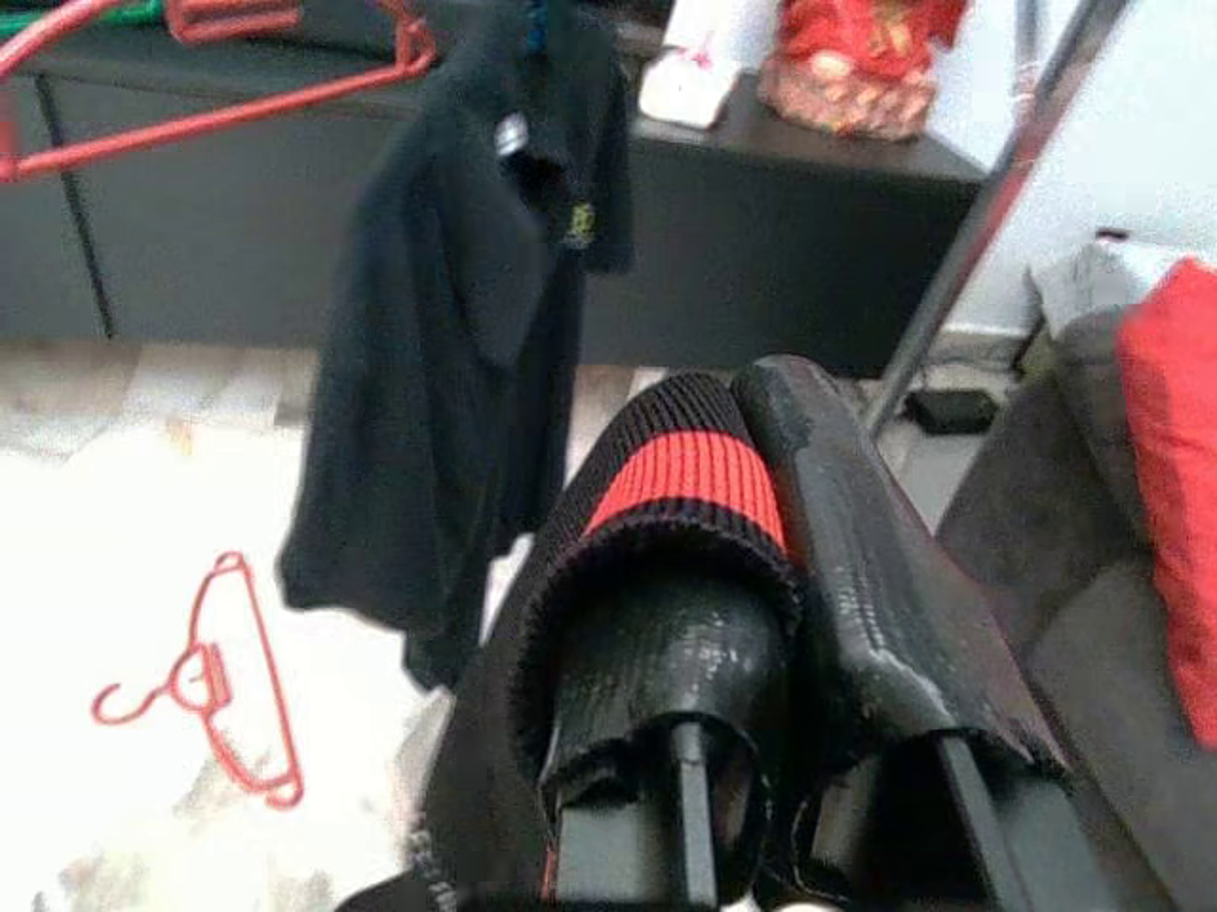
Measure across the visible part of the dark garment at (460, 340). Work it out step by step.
Real size ≈ 37.7 cm
Endpoints: (377, 620), (546, 56)
Size in the image = √((546 - 377)² + (620 - 56)²) = 589 px
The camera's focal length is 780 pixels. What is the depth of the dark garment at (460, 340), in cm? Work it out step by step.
Distance = focal length · real size / size in the image = 780 · 37.7 / 589 = 49.9 cm
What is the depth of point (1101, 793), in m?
0.704
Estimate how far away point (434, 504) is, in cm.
50.2
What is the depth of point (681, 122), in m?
0.930
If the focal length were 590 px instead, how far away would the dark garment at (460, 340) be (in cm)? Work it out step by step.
Distance = focal length · real size / size in the image = 590 · 37.7 / 589 = 37.8 cm
